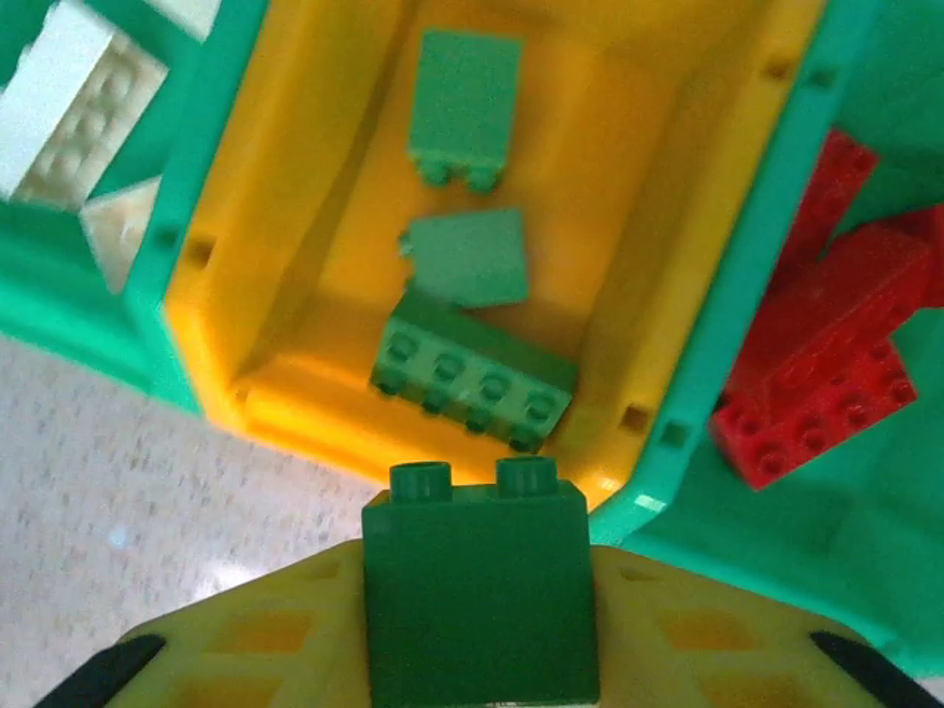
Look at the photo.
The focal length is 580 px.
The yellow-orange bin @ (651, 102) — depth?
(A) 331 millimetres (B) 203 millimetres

B

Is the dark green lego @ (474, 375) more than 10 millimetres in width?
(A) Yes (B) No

A

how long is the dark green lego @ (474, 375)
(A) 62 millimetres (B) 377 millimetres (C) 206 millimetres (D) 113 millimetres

A

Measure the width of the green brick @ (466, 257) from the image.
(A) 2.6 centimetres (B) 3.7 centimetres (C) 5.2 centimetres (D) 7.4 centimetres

B

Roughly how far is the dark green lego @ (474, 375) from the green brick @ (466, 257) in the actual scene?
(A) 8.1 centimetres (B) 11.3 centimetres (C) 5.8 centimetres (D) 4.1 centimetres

D

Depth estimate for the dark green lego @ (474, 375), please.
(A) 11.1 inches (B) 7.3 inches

B

